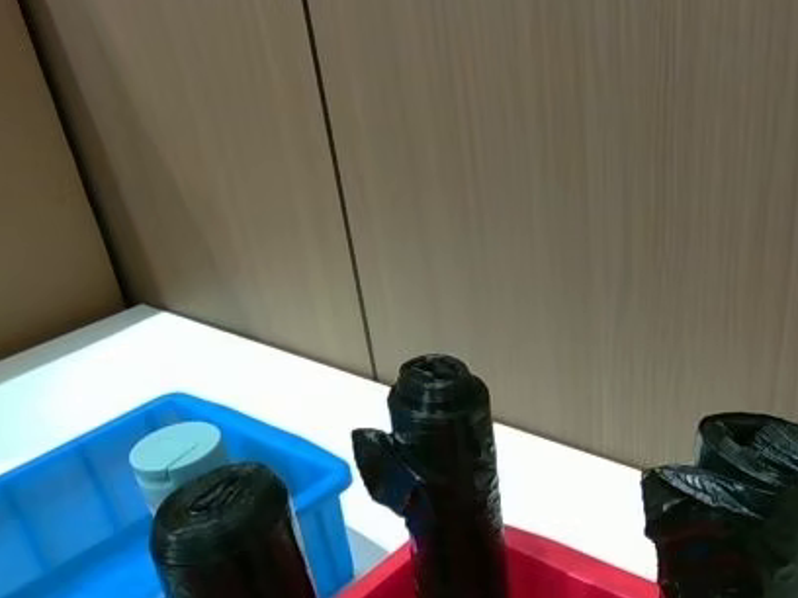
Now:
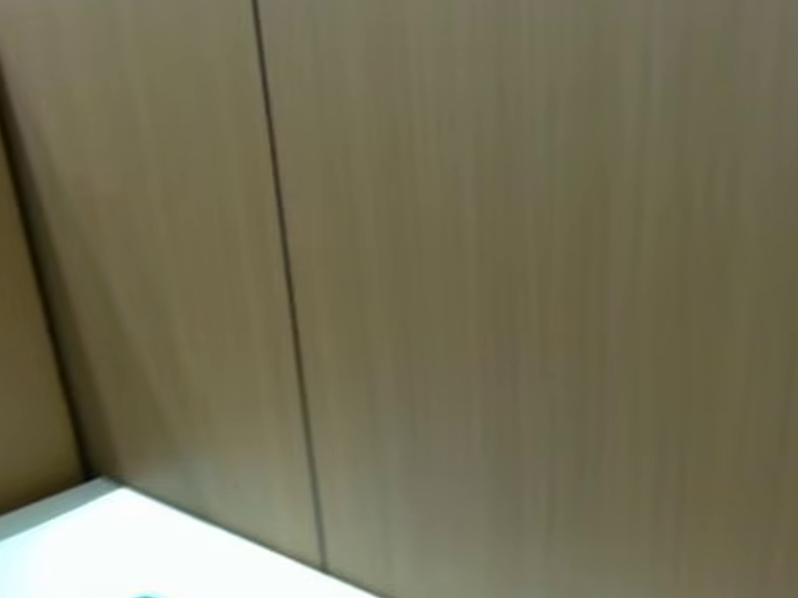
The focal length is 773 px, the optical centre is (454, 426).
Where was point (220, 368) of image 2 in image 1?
[247, 156]
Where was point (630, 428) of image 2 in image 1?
[728, 149]
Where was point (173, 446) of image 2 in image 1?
[209, 259]
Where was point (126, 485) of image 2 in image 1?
[167, 310]
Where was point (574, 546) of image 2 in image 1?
[655, 313]
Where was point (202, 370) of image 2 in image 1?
[229, 162]
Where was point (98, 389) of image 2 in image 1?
[128, 205]
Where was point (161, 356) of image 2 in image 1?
[186, 153]
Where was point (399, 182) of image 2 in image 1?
out of view
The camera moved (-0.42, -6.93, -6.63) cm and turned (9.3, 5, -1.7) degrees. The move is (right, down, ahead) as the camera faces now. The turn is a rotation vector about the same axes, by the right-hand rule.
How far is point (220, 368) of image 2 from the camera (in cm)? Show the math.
In image 1: (247, 156)
Lens distortion: small
Without the rotation = (247, 156) rotated by (-9.3, -5, 1.7) degrees = (190, 278)
Parallax in y = 278 − 368 = -90 px
Pixels from centre = 278 − 426 = -148 px
Depth = (focal length × move down − pixels from centre × move ahead) / parallax = (773 × (-6.93) − (-148) × (-6.63)) / (-90) = (-5356.89 − 981.24) / (-90) = -6338.13 / (-90) = 70.4 cm
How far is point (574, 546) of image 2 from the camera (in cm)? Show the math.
In image 1: (655, 313)
Lens distortion: small
Without the rotation = (655, 313) rotated by (-9.3, -5, 1.7) degrees = (584, 445)
Parallax in y = 445 − 546 = -101 px
Pixels from centre = 445 − 426 = 19 px
Depth = (focal length × move down − pixels from centre × move ahead) / parallax = (773 × (-6.93) − 19 × (-6.63)) / (-101) = (-5356.89 − (-125.97)) / (-101) = -5230.92 / (-101) = 51.8 cm
